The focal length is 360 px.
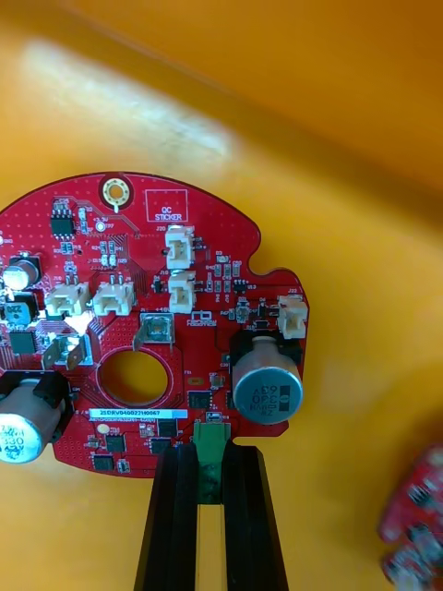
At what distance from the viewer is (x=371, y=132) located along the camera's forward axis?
96mm

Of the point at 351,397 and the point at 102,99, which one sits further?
the point at 351,397

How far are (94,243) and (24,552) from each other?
0.127 meters

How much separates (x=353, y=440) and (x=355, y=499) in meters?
0.024

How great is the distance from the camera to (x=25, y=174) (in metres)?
0.100

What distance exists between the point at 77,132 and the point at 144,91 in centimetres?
2.1

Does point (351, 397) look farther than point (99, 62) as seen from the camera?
Yes

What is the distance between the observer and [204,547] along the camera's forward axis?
0.433 feet

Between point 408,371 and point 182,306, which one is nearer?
point 182,306

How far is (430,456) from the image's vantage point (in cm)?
10.4

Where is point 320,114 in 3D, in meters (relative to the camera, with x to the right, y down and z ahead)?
(0.028, -0.045, 0.095)

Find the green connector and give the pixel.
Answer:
[210,439]

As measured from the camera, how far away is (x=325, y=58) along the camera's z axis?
9.2cm

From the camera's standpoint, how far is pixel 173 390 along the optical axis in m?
0.105

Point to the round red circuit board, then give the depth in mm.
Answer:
(211, 277), 94 mm

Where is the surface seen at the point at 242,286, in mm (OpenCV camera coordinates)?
(8, 0, 95)

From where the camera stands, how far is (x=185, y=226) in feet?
0.293

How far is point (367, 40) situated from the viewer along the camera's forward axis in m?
0.091

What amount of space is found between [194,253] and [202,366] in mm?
32
